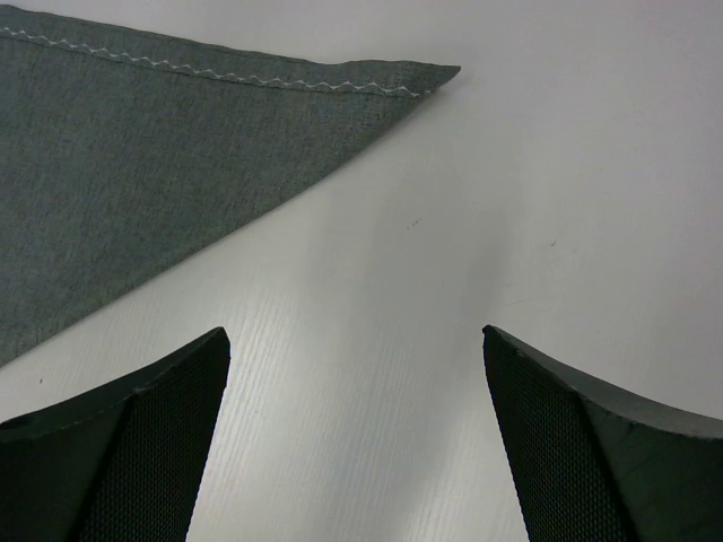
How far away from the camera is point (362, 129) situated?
36.4 cm

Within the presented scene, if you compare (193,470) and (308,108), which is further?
(308,108)

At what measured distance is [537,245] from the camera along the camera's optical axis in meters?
0.336

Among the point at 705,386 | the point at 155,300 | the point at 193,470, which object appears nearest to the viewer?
the point at 193,470

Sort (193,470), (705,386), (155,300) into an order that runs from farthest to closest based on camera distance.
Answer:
(155,300) > (705,386) > (193,470)

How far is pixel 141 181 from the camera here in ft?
1.266

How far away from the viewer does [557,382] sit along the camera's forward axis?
3.80 inches

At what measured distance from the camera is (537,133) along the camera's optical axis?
0.348m

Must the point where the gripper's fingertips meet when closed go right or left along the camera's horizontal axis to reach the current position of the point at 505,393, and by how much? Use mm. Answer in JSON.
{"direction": "right", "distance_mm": 44}

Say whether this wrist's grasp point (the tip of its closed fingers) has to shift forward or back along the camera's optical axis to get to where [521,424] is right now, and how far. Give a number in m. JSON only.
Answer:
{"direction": "back", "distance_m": 0.034}

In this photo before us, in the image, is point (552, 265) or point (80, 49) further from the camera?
point (80, 49)

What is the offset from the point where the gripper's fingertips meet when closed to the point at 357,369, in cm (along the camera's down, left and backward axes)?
(5.4, 0.0, -19.1)

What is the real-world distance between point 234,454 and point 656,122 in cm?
41.7

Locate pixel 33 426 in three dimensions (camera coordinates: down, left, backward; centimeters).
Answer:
(2.5, 5.3, -7.1)

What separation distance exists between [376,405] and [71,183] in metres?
0.333

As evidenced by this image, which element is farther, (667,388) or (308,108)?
(308,108)

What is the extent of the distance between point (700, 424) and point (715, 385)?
30.6 centimetres

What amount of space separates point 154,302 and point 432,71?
29.5cm

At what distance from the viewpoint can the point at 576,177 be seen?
0.340 metres

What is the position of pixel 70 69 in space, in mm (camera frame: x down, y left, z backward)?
(-192, 273, -413)

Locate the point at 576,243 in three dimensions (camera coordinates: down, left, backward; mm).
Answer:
(-22, -164, -333)

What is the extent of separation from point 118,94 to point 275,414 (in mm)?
322

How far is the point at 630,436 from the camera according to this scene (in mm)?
69

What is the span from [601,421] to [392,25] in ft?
1.262

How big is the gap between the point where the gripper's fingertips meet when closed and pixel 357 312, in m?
0.197

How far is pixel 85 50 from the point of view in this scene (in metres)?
0.413

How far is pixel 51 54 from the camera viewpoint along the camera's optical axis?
1.374ft
